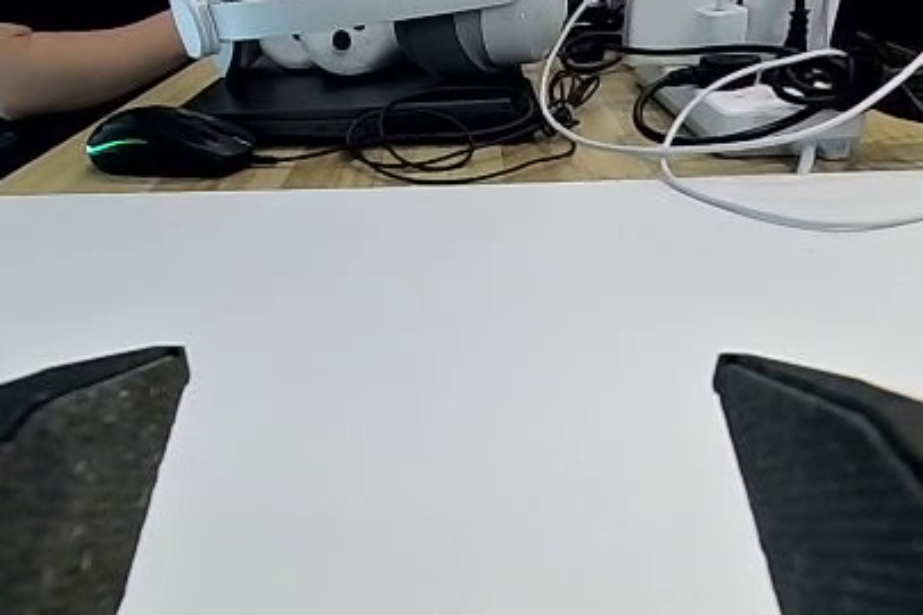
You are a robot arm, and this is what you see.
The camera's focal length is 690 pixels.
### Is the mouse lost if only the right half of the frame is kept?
Yes

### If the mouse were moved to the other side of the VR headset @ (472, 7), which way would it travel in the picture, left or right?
Right

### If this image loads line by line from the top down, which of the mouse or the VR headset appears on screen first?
The VR headset

